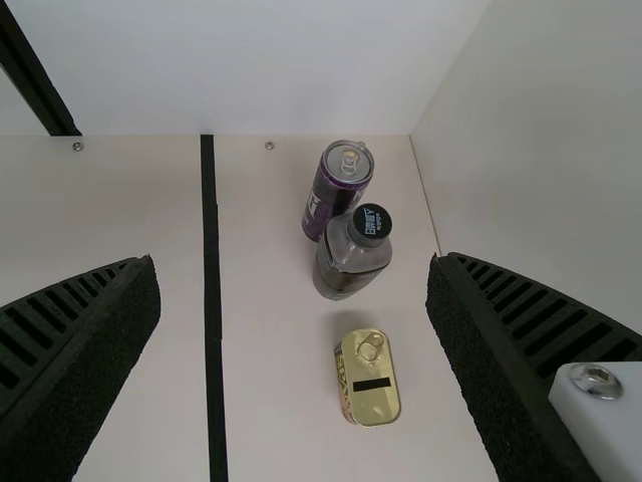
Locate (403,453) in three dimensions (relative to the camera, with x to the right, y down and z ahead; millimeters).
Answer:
(93, 242, 445)

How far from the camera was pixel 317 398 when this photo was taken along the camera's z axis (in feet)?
1.485

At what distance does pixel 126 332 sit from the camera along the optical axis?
0.299 ft

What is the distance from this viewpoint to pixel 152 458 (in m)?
0.400

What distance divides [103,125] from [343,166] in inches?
13.55

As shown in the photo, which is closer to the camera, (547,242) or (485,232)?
(547,242)

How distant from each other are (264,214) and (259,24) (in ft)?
0.746

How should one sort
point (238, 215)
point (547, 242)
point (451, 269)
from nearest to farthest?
1. point (451, 269)
2. point (547, 242)
3. point (238, 215)

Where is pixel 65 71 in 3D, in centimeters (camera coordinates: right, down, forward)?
(-28.9, -19.0, 44.0)

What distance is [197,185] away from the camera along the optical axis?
1.750 ft

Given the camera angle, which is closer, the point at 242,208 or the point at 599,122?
the point at 599,122

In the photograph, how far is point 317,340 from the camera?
47.9cm

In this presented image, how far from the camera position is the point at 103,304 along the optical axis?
0.278ft

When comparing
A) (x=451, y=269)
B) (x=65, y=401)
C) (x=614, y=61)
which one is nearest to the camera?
(x=65, y=401)

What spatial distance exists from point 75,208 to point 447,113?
19.50 inches

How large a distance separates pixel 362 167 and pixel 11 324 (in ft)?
1.177

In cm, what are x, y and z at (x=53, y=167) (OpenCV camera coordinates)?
(-34.8, -9.5, 50.7)

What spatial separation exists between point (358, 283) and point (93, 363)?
369 mm

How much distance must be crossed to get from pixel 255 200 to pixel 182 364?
22.7 cm

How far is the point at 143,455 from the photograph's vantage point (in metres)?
0.399

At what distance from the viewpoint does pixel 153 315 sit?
0.350 feet

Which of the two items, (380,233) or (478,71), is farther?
(478,71)

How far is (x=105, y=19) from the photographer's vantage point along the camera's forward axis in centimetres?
39.0
